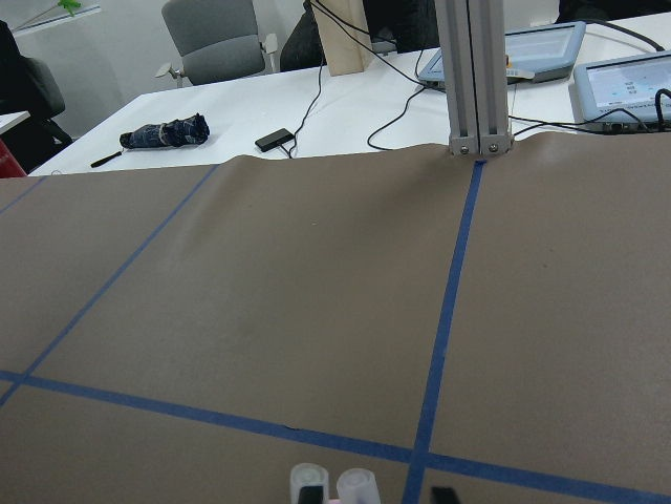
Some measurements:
* **the office chair @ (215,36) to the aluminium post @ (474,74) depth separation:** 192.0cm.
* **estimated depth of the surface at (437,414):** 33.4cm.
* **the surface at (163,197) or the surface at (383,327) nearer camera:** The surface at (383,327).
* **depth reading for the surface at (314,103):** 113.5cm.
* **Euclidean distance the office chair @ (215,36) to the surface at (437,414):** 250.1cm.
